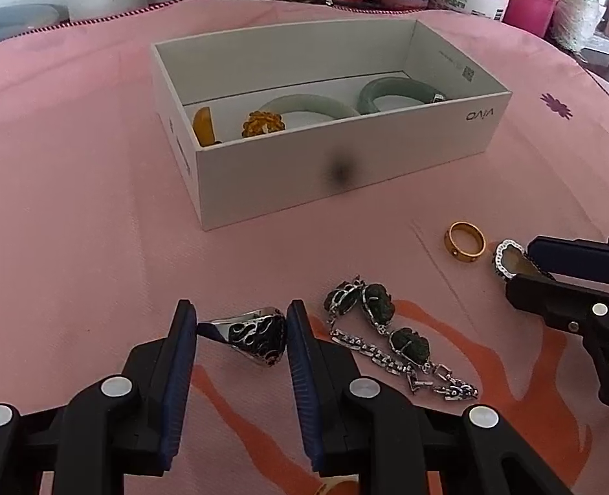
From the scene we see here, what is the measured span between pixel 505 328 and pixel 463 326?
0.023 meters

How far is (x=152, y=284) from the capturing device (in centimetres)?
15.1

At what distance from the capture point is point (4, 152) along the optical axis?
0.180 metres

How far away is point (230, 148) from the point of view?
0.453ft

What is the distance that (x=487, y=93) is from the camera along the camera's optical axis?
0.214 m

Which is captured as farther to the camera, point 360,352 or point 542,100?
point 542,100

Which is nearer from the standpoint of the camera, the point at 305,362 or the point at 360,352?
the point at 305,362

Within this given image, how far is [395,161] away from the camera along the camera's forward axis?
0.192 meters

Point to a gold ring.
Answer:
(466, 239)

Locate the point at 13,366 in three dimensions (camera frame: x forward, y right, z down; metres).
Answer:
(0.120, -0.110, 0.050)

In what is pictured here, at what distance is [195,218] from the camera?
17.3 centimetres

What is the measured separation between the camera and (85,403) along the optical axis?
0.067m

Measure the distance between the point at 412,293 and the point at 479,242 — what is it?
50 mm

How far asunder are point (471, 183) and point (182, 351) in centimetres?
18.3

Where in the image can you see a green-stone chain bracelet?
(382, 335)

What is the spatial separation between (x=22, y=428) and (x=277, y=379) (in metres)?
0.091

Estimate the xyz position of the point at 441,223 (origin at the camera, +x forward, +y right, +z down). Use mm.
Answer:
(192, 69, -11)

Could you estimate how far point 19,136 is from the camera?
0.619 feet

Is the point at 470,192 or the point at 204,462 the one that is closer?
the point at 204,462

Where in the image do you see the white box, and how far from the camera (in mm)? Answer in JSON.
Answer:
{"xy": [343, 166], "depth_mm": 177}
